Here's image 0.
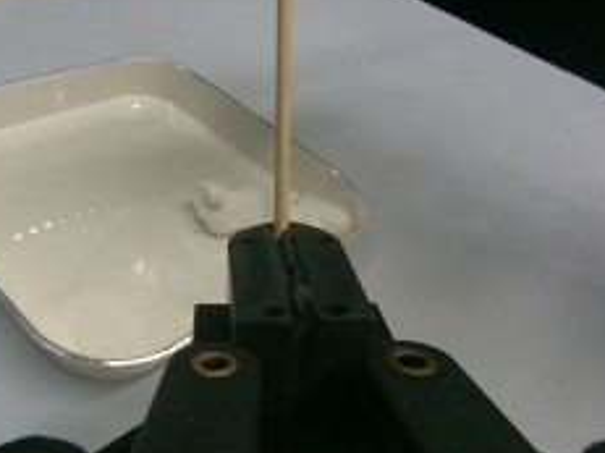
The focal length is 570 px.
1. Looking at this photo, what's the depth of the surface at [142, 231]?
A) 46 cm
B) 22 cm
B) 22 cm
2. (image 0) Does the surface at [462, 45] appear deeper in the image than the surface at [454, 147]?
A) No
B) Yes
B) Yes
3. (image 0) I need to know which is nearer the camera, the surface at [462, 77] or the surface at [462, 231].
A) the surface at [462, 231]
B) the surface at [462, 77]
A) the surface at [462, 231]
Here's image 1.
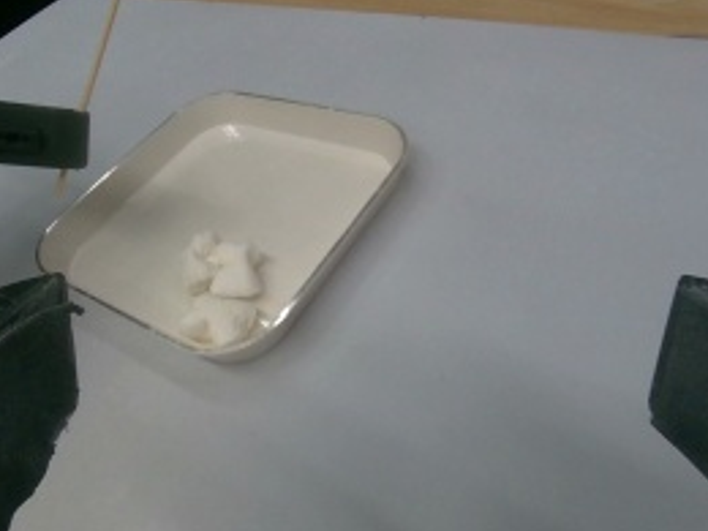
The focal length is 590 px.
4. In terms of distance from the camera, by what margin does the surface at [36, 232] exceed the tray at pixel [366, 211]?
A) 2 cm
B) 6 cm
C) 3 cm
B) 6 cm
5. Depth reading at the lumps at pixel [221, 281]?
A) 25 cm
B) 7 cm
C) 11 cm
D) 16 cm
A) 25 cm
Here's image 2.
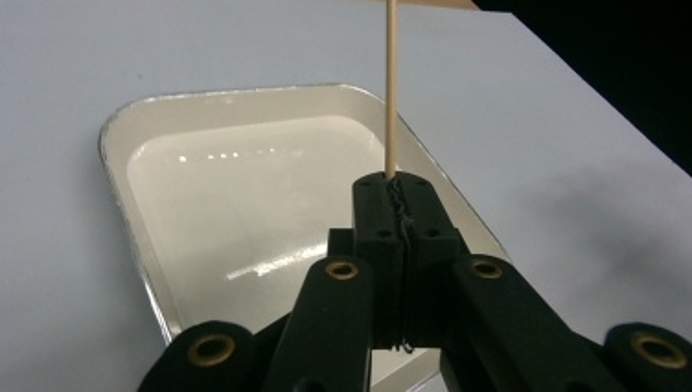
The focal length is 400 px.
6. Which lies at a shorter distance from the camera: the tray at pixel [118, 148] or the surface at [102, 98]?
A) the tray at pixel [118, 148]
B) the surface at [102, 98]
A) the tray at pixel [118, 148]
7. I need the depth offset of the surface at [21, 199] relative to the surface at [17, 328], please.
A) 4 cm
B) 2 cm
B) 2 cm
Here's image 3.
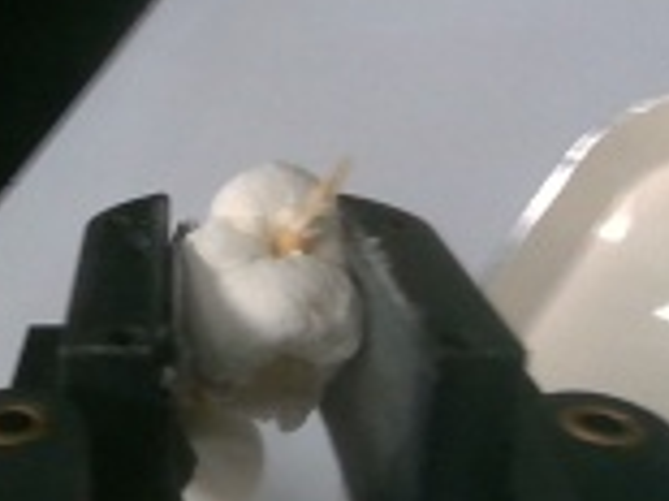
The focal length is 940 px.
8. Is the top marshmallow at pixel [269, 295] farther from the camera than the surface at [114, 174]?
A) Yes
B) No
B) No
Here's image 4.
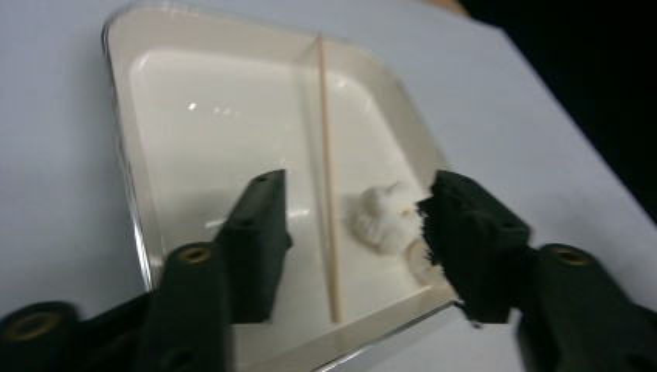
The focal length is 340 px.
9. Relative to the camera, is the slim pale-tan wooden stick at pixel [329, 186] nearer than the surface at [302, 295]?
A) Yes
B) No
B) No
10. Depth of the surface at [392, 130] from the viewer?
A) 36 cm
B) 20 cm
B) 20 cm
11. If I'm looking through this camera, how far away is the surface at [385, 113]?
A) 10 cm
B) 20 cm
B) 20 cm
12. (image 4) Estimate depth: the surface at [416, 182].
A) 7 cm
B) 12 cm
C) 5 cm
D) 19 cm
D) 19 cm
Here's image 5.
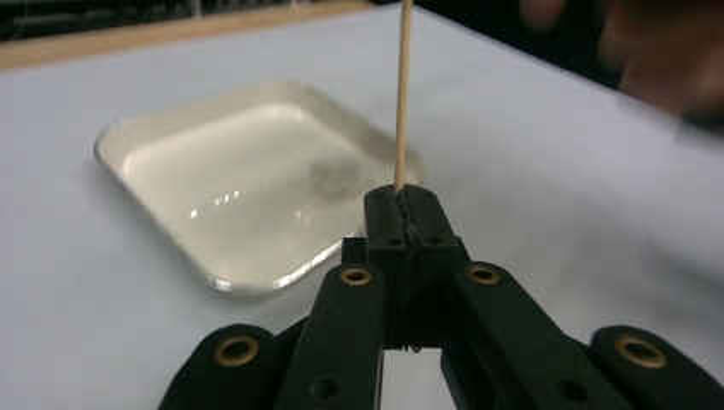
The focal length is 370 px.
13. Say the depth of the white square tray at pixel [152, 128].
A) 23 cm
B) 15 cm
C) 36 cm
A) 23 cm
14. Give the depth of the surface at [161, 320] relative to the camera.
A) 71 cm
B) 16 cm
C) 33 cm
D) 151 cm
B) 16 cm
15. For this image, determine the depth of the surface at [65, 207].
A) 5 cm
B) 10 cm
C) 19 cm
C) 19 cm
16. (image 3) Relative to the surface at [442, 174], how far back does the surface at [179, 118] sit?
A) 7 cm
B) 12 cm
B) 12 cm
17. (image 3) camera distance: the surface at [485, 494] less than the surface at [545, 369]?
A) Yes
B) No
A) Yes
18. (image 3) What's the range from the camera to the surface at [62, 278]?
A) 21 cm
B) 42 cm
B) 42 cm
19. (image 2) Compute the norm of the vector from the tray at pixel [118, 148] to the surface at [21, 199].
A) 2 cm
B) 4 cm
B) 4 cm
